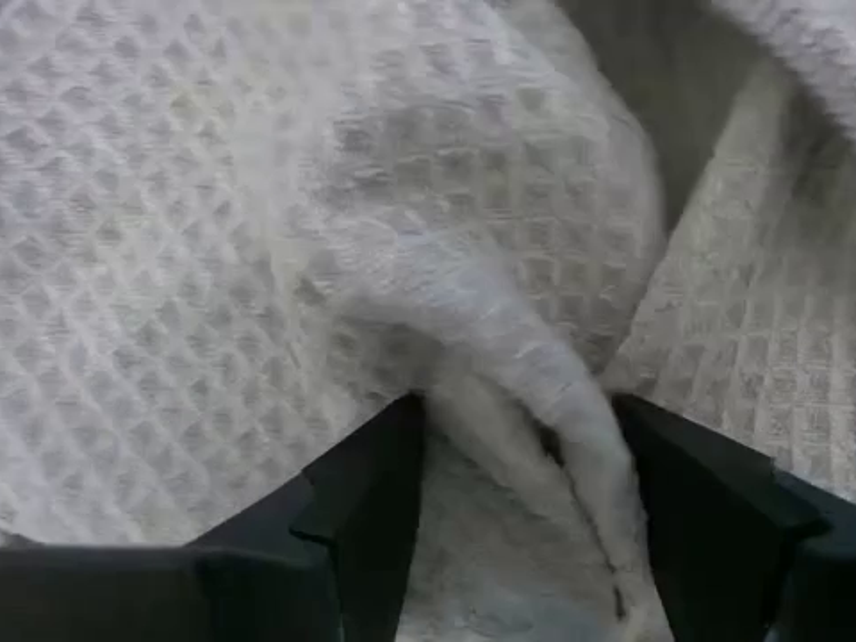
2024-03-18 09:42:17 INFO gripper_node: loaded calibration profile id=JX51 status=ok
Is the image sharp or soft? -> Soft and slightly blurry
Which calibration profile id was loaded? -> JX51
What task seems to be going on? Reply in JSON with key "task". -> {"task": "gripping or handling a cloth"}
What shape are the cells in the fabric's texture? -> Small squares or diamonds
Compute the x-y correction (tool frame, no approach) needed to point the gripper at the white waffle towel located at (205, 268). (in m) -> left: 0.058 m and up: 0.029 m
